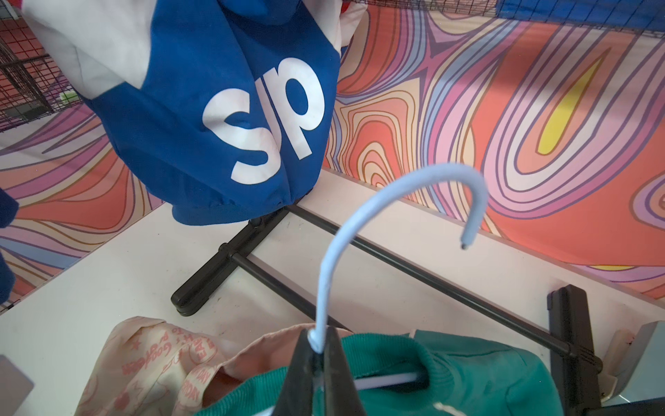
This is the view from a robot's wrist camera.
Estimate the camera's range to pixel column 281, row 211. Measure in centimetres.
Around 53.2 cm.
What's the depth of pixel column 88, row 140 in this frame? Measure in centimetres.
Around 47.4 cm.
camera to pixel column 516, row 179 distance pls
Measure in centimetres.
Around 45.9 cm.
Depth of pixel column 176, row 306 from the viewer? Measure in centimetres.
Around 38.5 cm.
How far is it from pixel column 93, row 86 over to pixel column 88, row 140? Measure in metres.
Around 0.407 m.
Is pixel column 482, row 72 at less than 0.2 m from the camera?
No.
